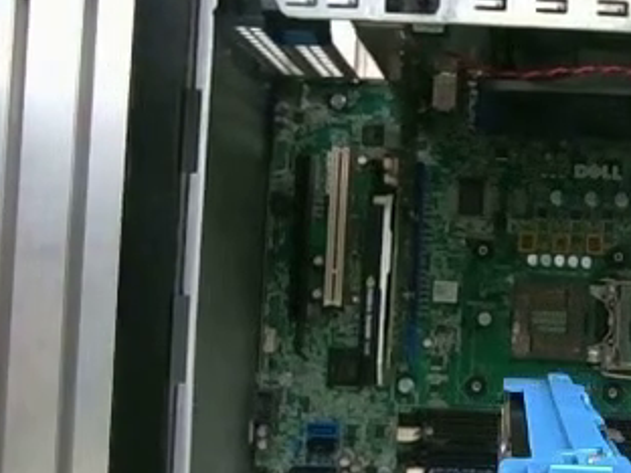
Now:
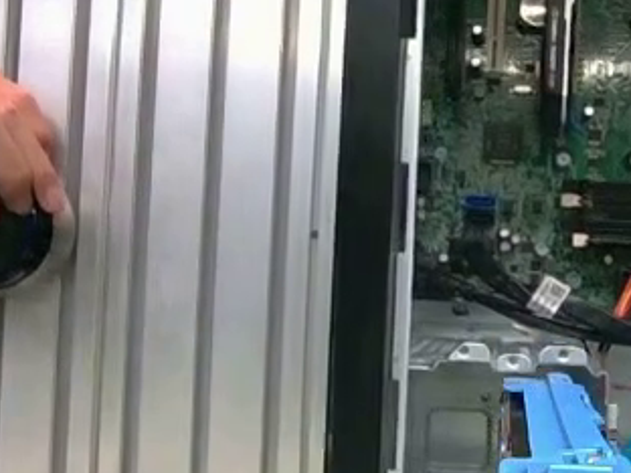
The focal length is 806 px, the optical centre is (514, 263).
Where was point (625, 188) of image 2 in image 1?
[466, 416]
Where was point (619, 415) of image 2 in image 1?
out of view
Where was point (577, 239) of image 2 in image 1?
out of view
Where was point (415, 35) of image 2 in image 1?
[184, 377]
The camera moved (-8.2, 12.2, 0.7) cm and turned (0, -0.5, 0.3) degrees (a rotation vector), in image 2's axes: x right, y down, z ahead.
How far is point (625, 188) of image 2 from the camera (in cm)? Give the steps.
Match in image 1: (466, 416)
Lens distortion: small
With the camera's turn undone = (466, 416) rotated by (0, 0.5, -0.3) degrees = (474, 416)
Shift in y = 416 − 188 = 228 px
Pixels from centre = 416 − 263 = 153 px
Depth = (focal length × move down − pixels from centre × move ahead) / shift = (806 × 12.2 − 153 × 0.7) / 228 = (9833.2 − 107.1) / 228 = 9726.1 / 228 = 42.7 cm
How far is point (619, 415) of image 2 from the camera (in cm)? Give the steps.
Match in image 1: out of view, so can't triangulate
Depth ≈ 38.0 cm
